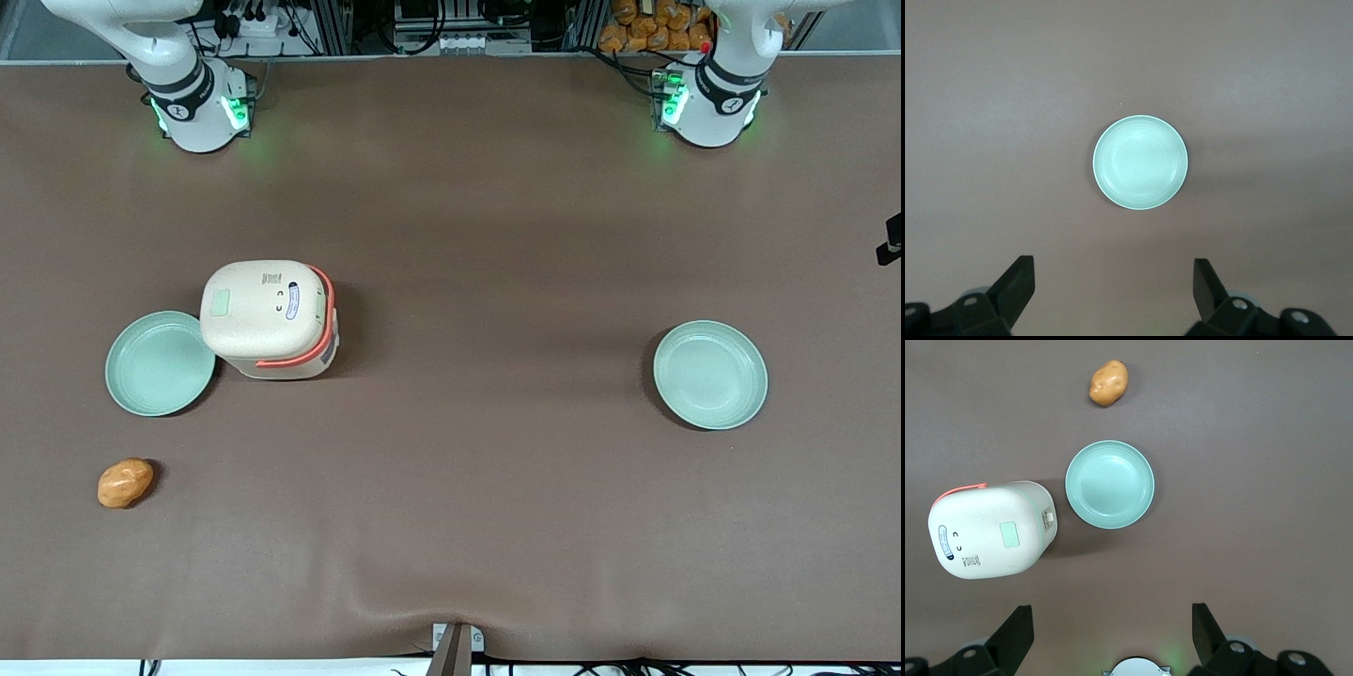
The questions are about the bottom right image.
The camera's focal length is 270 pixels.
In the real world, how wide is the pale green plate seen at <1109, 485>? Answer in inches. 7.9 inches
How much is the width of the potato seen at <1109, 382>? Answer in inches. 3.7 inches
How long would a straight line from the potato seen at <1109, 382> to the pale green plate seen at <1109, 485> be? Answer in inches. 8.5 inches
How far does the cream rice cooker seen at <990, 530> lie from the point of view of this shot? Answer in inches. 18.0 inches
